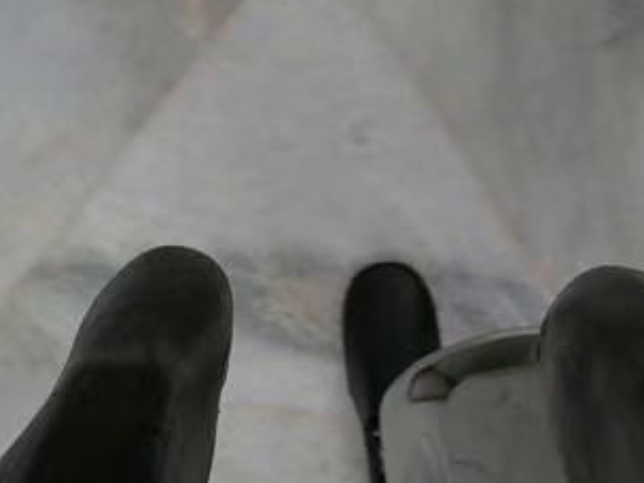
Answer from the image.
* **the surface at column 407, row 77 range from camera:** 65 cm
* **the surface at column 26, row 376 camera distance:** 67 cm
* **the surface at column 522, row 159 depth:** 64 cm
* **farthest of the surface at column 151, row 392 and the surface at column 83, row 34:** The surface at column 83, row 34
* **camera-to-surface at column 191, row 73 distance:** 66 cm
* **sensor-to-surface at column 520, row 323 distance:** 64 cm
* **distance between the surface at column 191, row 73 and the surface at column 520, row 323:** 31 cm
